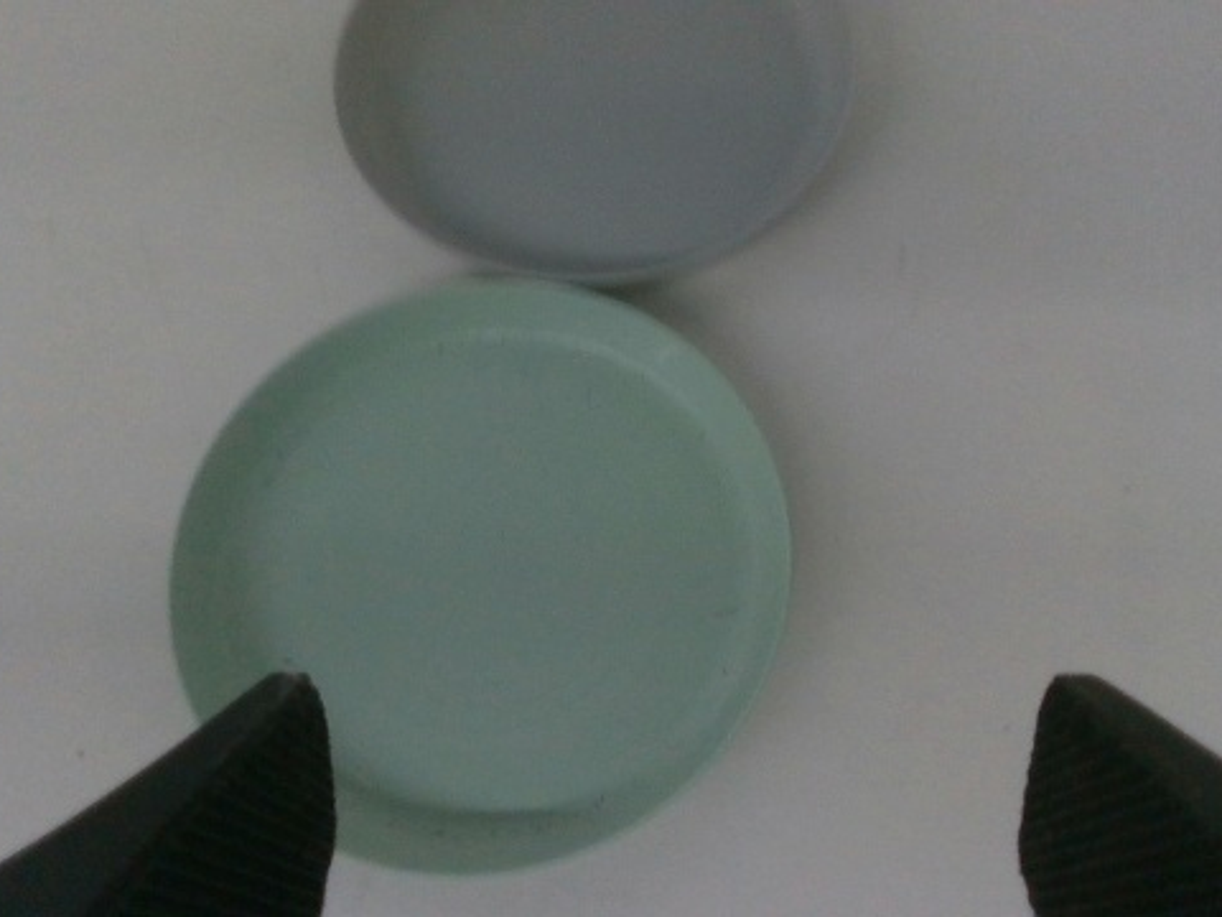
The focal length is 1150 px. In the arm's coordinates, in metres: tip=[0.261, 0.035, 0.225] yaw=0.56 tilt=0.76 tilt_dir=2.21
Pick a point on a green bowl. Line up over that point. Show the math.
Green bowl: pixel (487, 523)
Spot straight below the gripper: (694, 881)
Gap right in the image: about -0.065 m
Gap up in the image: about 0.107 m
Image right, in the arm's axes = (cos(yaw), sin(yaw)) = (cos(0.56), sin(0.56)) = (0.847, 0.531)
Image up, in the arm's axes = (-sin(yaw), cos(yaw)) = (-0.531, 0.847)
Move = gap right * image right + gap up * image up = -0.065 * (0.847, 0.531) + 0.107 * (-0.531, 0.847) = (-0.112, 0.056) m
Target = tip + move = (0.261, 0.035) + (-0.112, 0.056) = (0.149, 0.091) m
Length of the move = sqrt((-0.112)^2 + 0.056^2) = 0.125 m
Lined up already (within 0.02 m)? 0.125 >= 0.02, so no
